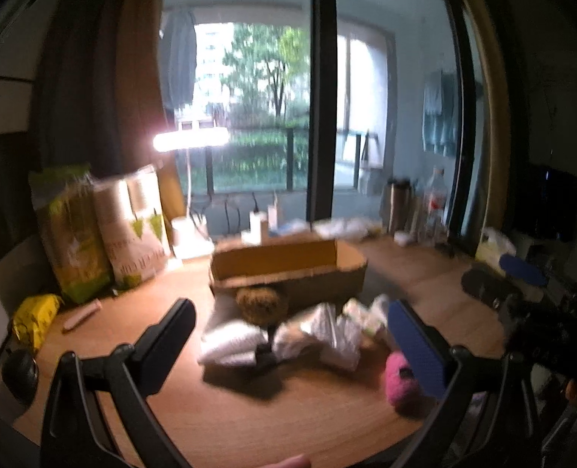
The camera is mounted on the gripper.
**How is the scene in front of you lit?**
Bright daylight comes in from the balcony behind the table, along with a glowing lamp on the left, while the edges of the room are dark.

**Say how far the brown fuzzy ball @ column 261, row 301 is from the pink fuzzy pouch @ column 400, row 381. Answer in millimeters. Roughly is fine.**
Around 208 millimetres

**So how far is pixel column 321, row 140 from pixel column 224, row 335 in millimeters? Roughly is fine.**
Around 621 millimetres

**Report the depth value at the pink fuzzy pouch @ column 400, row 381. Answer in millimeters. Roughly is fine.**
Around 200 millimetres

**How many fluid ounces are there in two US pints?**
There are 32 US fluid ounces in two US pints.

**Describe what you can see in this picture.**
Black robotic parts reach over a wooden table holding an open cardboard box, a brown fuzzy ball, some plastic-wrapped items and a pinkish-red object, with bags to the left and a balcony with greenery outside behind.

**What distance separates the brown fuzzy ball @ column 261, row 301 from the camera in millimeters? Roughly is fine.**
Around 304 millimetres

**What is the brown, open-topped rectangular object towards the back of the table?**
It is an open cardboard box.

